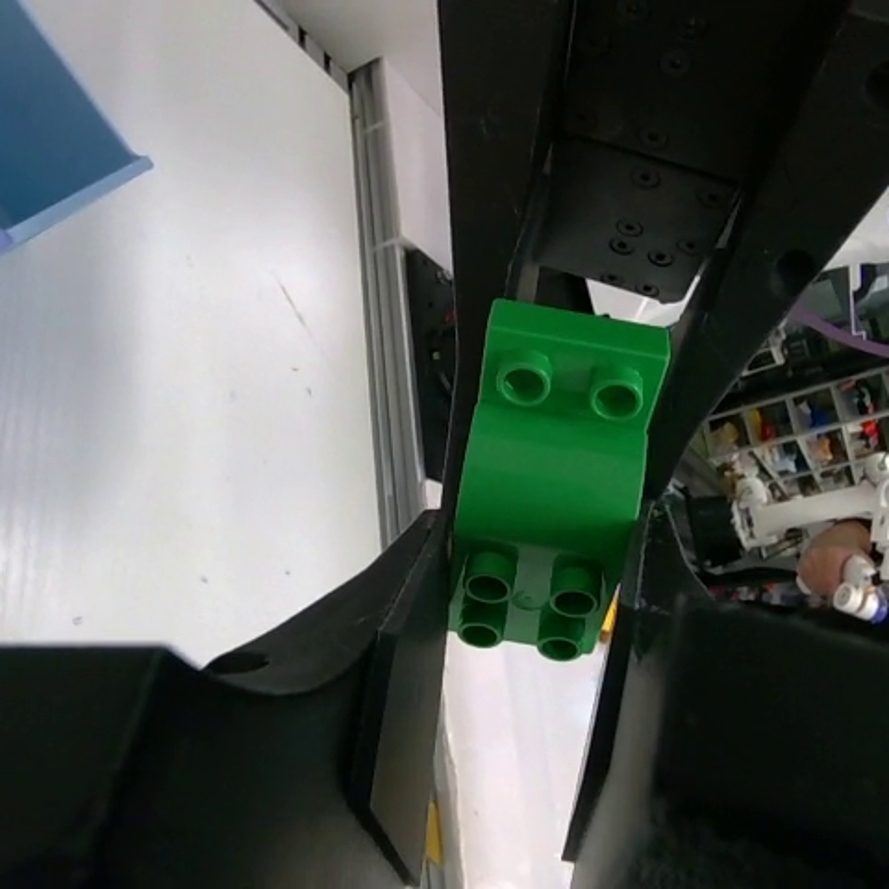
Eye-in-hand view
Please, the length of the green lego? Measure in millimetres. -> Roughly 64 mm.
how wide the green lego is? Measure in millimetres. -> Roughly 32 mm.
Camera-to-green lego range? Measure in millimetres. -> Roughly 127 mm.
